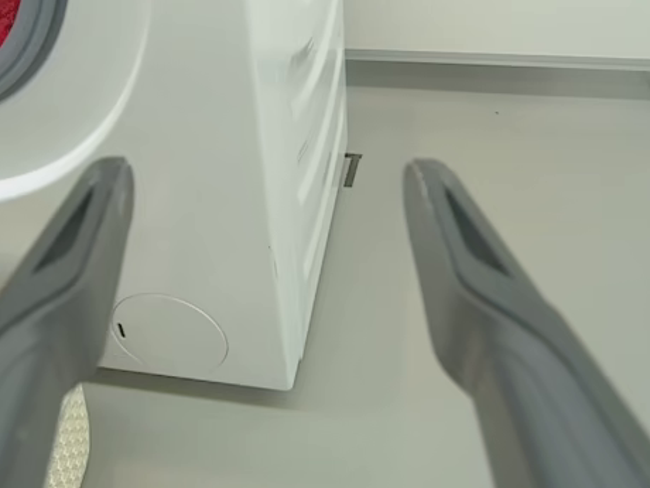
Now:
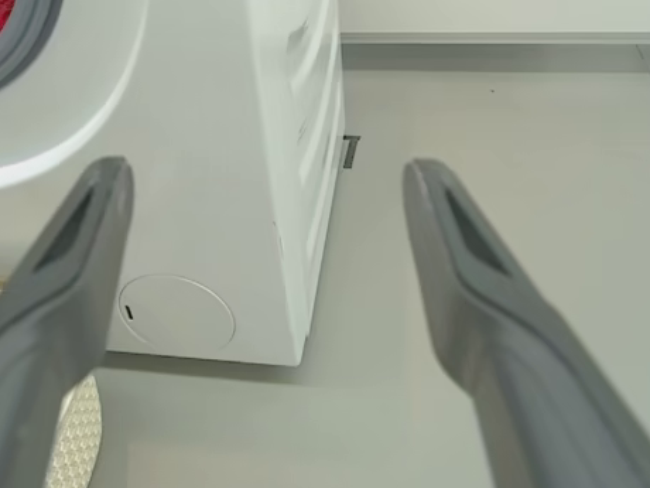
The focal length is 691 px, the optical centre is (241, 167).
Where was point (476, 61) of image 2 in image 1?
[482, 82]
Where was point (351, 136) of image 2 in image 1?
[352, 154]
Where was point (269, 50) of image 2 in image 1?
[270, 70]
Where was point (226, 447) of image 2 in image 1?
[214, 471]
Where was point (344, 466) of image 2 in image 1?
out of view
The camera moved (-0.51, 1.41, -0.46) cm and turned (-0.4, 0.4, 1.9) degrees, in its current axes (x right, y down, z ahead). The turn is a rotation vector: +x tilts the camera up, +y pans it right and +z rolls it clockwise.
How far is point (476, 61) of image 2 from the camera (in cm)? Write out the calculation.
Same point in image 1: (482, 82)
Lens distortion: small
Corrected for the turn = (482, 82) rotated by (0.4, -0.4, -1.9) degrees = (474, 69)
Disparity in y = 69 - 61 = 8 px, too small to triangulate
Estimated depth ≈ 109.2 cm
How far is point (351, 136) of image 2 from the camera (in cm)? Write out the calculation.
Same point in image 1: (352, 154)
Lens distortion: small
Corrected for the turn = (352, 154) rotated by (0.4, -0.4, -1.9) degrees = (347, 146)
Disparity in y = 146 - 136 = 10 px
Pixels from centre = 146 - 167 = -21 px
Depth = (focal length × move down - pixels from centre × move ahead) / disparity = (691 × 1.41 - (-21) × (-0.46)) / 10 = (974.31 - 9.66) / 10 = 964.65 / 10 = 96.5 cm
